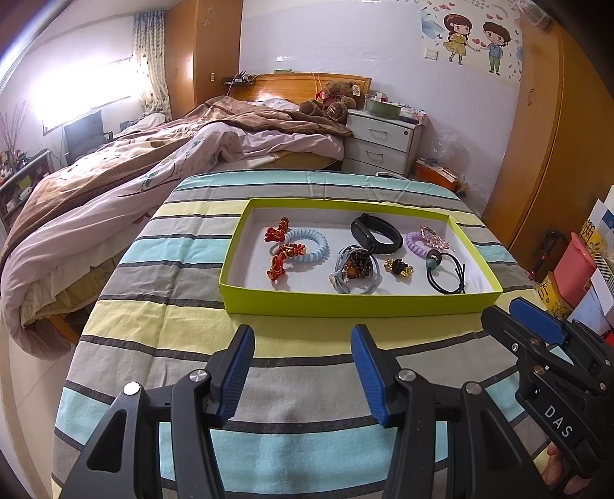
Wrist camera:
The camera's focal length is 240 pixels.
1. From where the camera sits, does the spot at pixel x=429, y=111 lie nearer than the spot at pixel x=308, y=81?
yes
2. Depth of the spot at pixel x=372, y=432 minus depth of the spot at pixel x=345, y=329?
-2.5 in
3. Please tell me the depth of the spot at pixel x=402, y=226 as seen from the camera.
11.8 in
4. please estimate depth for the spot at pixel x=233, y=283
8.1 in
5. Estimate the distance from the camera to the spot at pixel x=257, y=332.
7.1 in
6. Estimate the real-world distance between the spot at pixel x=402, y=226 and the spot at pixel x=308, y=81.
72.3 in
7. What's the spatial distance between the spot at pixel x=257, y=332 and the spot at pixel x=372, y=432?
4.6 in
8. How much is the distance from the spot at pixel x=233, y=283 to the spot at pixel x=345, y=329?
4.2 in
